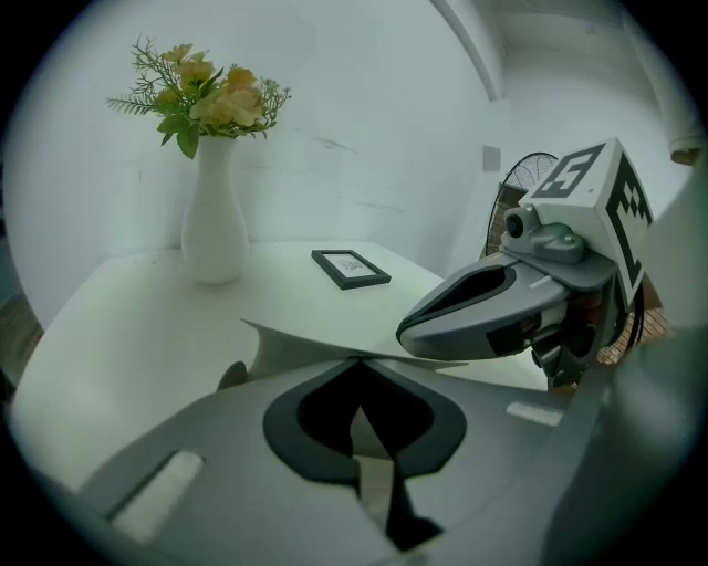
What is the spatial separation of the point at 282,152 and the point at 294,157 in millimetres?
33

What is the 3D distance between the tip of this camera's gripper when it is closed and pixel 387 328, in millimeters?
108

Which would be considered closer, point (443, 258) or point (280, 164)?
point (280, 164)

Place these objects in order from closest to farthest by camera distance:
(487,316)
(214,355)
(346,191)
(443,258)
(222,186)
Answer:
(487,316), (214,355), (222,186), (346,191), (443,258)

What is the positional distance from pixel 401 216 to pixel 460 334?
0.697m

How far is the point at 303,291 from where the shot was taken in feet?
0.805

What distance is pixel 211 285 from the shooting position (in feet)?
0.657

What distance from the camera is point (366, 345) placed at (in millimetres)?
180

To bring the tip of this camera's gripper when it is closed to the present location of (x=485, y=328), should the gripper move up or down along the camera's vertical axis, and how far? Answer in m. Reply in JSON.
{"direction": "up", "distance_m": 0.029}

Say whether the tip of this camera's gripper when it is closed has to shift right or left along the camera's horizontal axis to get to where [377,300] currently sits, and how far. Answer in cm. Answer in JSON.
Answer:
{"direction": "right", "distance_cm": 2.8}

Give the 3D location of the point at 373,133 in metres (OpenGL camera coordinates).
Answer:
(0.055, 0.466, -0.424)

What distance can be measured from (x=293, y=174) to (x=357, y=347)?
42.0 cm

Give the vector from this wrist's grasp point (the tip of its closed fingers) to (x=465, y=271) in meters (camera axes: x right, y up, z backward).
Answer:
(0.085, 0.061, -0.017)

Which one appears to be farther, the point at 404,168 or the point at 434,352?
the point at 404,168

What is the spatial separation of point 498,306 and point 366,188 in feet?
1.801

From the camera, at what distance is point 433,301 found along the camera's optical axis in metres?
0.119

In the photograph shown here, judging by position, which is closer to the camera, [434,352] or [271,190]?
[434,352]

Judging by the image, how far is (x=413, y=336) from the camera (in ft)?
0.322

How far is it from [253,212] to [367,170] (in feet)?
1.209

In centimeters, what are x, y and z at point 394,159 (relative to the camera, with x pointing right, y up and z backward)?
(14.1, 44.2, -52.3)

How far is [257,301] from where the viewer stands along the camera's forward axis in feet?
0.660

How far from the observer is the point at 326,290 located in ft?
0.862

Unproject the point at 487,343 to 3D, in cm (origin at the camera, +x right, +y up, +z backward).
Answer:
(7.0, -3.3, -7.3)

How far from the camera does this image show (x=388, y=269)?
0.405 metres

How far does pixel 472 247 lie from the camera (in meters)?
1.369

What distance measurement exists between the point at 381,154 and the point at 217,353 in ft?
2.123

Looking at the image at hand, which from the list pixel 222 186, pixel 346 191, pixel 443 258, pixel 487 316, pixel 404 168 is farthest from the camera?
pixel 443 258
